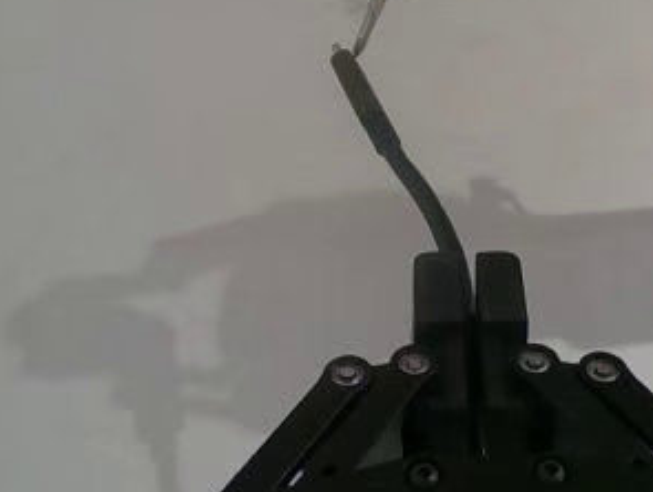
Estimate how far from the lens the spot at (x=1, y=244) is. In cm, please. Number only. 36.5
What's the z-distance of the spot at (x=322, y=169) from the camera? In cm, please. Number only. 39.1
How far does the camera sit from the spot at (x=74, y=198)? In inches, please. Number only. 15.0
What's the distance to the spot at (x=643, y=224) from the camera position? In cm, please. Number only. 36.7
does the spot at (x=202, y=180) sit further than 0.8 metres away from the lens No.
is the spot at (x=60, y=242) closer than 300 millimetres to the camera No.
